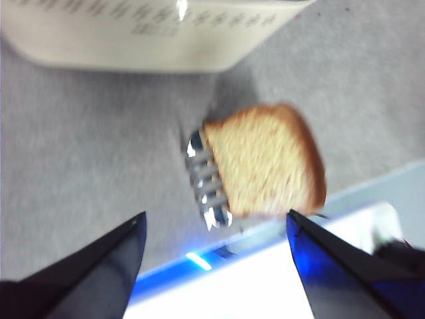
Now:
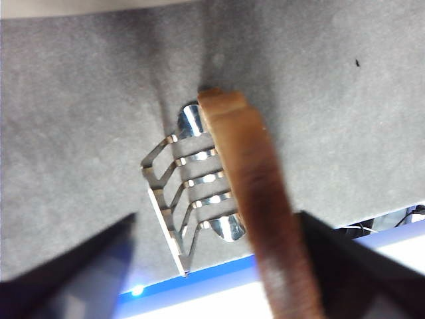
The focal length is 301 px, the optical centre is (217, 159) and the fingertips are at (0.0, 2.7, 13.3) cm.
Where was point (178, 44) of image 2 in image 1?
[192, 96]
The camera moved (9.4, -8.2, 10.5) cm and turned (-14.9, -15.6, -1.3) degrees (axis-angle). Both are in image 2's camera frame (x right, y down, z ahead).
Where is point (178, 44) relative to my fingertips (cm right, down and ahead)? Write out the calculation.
Match in image 1: (192, 96)
Lens distortion: small
Without the rotation = (192, 96) rotated by (14.9, 15.6, 1.3) degrees = (279, 6)
Disparity in x = 279 - 178 = 101 px
Pixels from centre = 279 - 217 = 62 px
Depth = (focal length * move right - pixels from centre * move ahead) / disparity = (301 * 9.4 - 62 * 10.5) / 101 = (2829.4 - 651) / 101 = 2178.4 / 101 = 21.6 cm
Right of the camera = (x - centre x) * depth / focal length = (178 - 217) * 21.6 / 301 = -2.8 cm
Down from the camera = (y - centre y) * depth / focal length = (44 - 159) * 21.6 / 301 = -8.3 cm
Offset = (right, down, depth) - fingertips = (-2.8, -8.3, 21.6) - (0.0, 2.7, 13.3) = (-2.8, -11.0, 8.3) cm
Between the fingers? no
